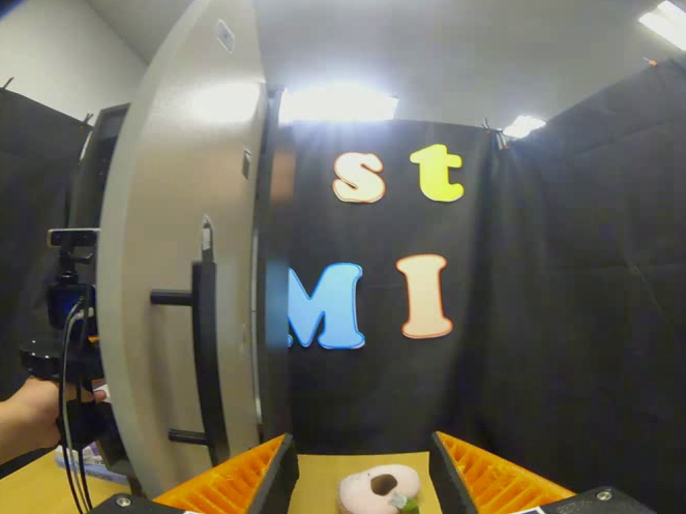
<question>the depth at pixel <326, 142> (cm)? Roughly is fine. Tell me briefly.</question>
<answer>Estimated at 123 centimeters.</answer>
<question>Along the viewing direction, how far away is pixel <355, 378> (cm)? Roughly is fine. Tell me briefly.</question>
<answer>Somewhere near 89 centimeters.</answer>
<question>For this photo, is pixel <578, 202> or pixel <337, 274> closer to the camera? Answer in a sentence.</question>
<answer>Pixel <578, 202> is closer.</answer>
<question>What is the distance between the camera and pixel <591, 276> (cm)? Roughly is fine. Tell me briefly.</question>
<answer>Estimated at 63 centimeters.</answer>
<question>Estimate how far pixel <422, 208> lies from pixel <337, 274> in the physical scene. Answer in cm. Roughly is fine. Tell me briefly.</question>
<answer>Close to 40 centimeters.</answer>
